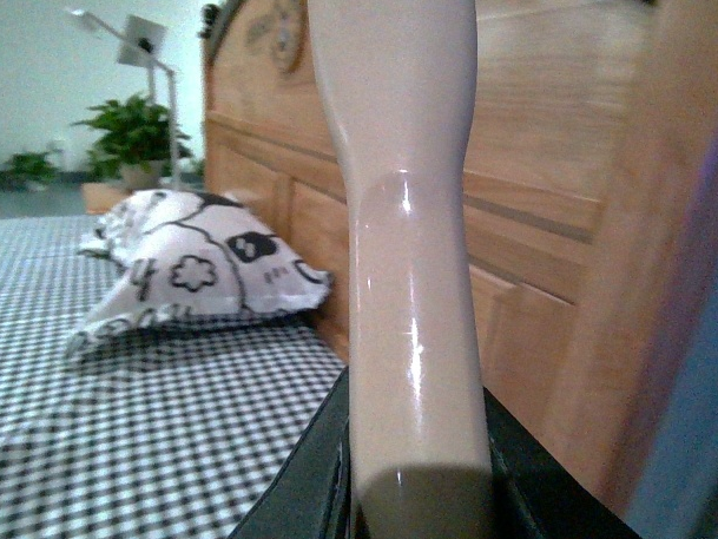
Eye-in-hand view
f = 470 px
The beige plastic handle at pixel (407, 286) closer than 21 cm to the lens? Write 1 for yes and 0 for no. 1
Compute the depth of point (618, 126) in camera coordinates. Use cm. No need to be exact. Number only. 34
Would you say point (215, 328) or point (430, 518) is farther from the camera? point (215, 328)
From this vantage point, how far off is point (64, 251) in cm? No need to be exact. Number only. 118
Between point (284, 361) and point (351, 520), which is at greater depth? point (284, 361)
